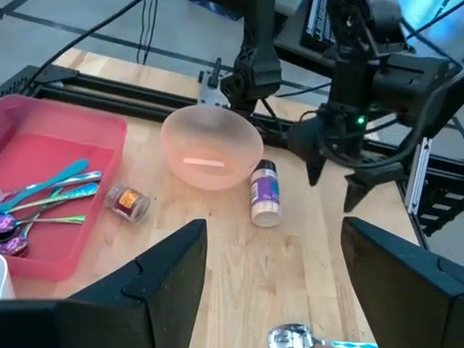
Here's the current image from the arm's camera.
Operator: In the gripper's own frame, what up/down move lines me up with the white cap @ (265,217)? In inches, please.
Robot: Move 7.3 inches down.
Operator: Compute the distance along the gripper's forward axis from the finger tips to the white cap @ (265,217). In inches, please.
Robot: Estimated 14.1 inches.
